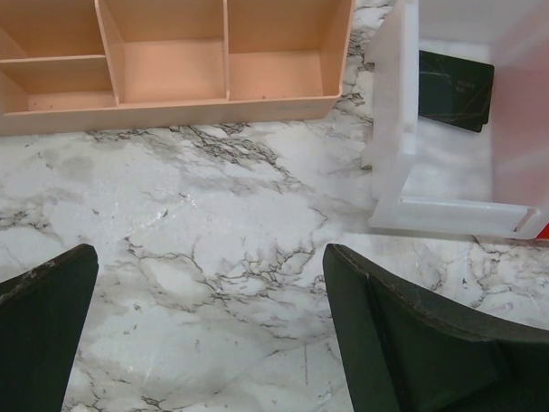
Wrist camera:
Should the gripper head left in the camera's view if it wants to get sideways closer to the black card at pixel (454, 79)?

no

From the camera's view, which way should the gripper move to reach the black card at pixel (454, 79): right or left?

right

